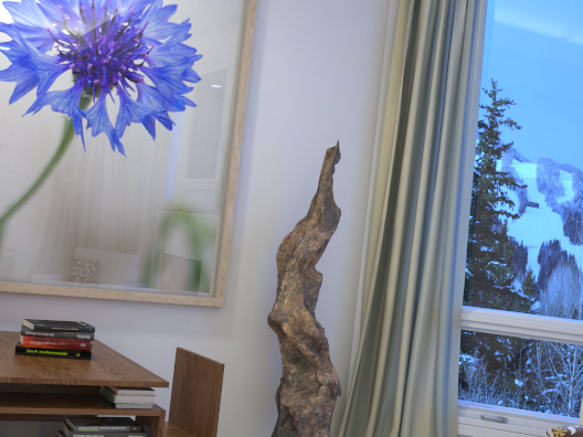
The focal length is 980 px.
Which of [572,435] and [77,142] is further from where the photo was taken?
[77,142]

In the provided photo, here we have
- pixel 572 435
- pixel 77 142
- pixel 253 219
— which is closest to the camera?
pixel 572 435

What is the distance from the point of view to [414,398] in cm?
370

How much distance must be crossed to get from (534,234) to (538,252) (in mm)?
69

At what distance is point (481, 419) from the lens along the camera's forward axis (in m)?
3.70

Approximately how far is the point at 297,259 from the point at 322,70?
780mm

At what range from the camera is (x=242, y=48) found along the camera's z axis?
11.9 ft

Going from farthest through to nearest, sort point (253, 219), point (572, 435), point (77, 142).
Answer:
point (253, 219) > point (77, 142) > point (572, 435)

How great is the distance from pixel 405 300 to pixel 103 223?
1168 mm

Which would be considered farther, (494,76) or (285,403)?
(494,76)

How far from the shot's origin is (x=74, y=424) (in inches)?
101

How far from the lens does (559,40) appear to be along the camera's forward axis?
148 inches

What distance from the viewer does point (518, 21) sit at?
381 cm

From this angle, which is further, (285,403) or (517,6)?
(517,6)

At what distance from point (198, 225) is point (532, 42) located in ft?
4.86

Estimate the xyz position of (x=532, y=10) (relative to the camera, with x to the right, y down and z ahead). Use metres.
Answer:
(0.94, -0.81, 3.79)

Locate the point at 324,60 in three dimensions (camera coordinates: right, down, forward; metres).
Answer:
(0.13, -0.61, 3.78)

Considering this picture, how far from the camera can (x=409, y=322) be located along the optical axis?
12.2ft

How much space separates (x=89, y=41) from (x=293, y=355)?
1321mm

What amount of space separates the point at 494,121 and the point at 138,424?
1.93 meters

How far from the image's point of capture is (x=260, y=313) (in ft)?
12.2

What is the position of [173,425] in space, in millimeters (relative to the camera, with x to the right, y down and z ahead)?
(-386, 681, 3226)

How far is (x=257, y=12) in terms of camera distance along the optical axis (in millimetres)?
3662
